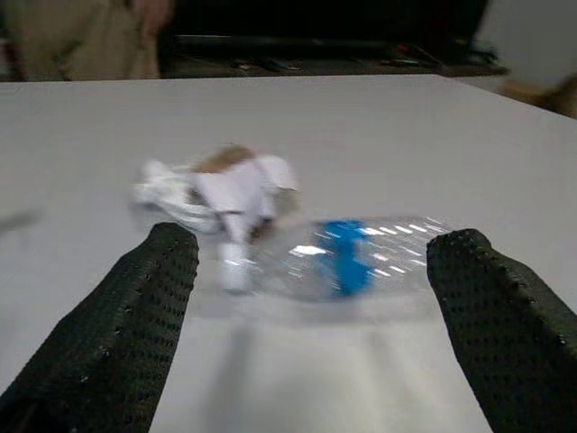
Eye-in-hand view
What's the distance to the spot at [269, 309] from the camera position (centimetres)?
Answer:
22.6
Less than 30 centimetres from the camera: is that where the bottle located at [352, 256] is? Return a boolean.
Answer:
true
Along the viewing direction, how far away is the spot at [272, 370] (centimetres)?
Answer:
19.3
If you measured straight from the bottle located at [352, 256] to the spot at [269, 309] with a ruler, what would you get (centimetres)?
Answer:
6.2
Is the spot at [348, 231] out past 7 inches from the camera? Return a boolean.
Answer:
true
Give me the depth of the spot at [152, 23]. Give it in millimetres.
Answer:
930
